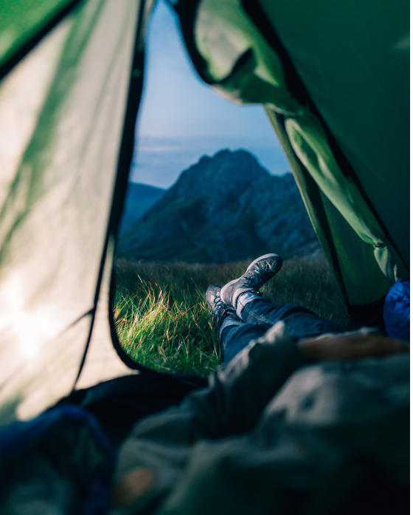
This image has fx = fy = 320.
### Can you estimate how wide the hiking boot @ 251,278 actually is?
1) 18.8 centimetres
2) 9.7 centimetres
2

